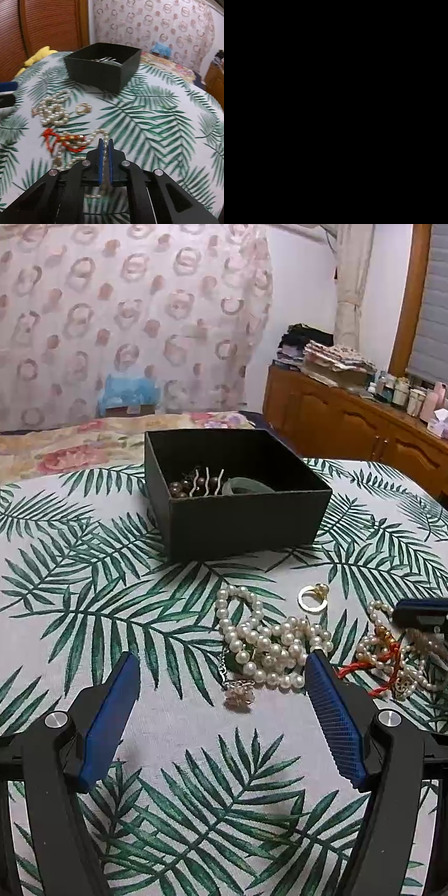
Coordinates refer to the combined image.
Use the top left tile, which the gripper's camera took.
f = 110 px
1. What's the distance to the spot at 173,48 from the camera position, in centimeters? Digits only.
142.2
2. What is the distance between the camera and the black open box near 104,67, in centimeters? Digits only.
15.7
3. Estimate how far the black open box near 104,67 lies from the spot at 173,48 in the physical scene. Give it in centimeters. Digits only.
200.0
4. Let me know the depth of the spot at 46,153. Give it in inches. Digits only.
4.5
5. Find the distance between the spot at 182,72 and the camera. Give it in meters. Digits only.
0.954
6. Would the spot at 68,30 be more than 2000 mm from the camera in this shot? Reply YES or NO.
NO
